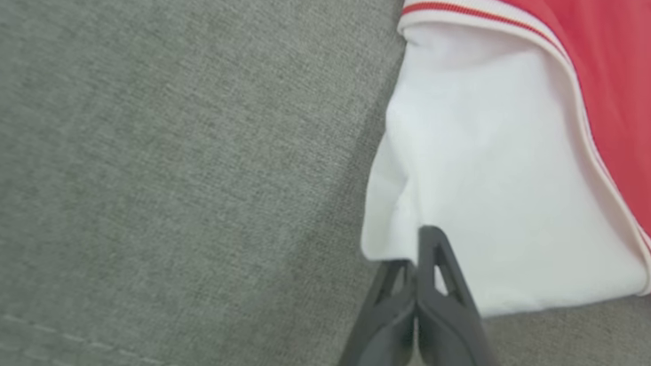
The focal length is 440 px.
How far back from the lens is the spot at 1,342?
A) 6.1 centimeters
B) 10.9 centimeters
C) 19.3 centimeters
B
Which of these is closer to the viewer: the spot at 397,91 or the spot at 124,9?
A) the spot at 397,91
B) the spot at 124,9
B
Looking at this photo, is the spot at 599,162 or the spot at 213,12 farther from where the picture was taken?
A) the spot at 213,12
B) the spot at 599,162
B
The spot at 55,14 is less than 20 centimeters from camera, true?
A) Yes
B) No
A
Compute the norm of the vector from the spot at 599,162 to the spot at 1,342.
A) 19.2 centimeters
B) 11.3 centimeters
A
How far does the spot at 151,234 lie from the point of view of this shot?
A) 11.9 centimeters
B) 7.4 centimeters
A
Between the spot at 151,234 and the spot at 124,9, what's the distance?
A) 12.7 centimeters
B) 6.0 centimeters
B
